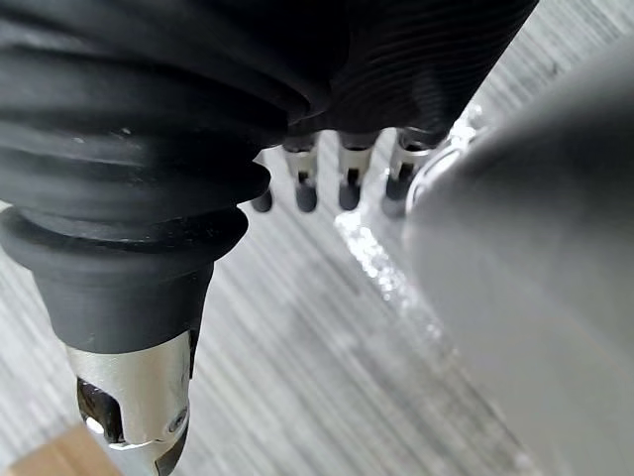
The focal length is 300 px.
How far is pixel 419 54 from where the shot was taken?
0.070m

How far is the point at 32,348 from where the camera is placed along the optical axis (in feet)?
2.548

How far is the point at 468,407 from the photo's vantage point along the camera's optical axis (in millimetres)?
623

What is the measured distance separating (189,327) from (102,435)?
0.104 feet

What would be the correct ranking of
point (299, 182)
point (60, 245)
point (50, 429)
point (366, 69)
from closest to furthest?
point (60, 245), point (366, 69), point (299, 182), point (50, 429)

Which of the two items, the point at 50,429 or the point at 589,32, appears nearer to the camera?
the point at 589,32

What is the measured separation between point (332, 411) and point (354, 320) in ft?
0.685

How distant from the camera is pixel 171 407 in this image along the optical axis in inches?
2.98

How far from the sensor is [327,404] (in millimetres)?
665

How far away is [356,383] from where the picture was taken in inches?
25.76

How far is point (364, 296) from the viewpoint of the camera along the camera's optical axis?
0.638 metres

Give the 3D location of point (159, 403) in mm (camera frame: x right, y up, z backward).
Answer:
(-36, -37, -72)

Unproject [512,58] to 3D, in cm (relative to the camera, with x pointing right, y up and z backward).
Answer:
(36.9, 34.7, -54.3)

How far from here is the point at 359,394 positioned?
655mm

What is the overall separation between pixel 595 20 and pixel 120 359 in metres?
0.830

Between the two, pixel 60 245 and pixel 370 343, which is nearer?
pixel 60 245

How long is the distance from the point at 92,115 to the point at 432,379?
28.18 inches

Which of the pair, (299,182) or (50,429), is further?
(50,429)

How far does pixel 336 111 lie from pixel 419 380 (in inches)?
26.45

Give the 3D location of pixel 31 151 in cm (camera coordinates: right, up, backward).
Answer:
(-4.1, 1.5, -4.4)

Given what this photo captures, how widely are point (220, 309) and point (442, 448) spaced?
0.559m

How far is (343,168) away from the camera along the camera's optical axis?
14.0cm

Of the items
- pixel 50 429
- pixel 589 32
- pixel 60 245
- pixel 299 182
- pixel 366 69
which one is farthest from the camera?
pixel 50 429
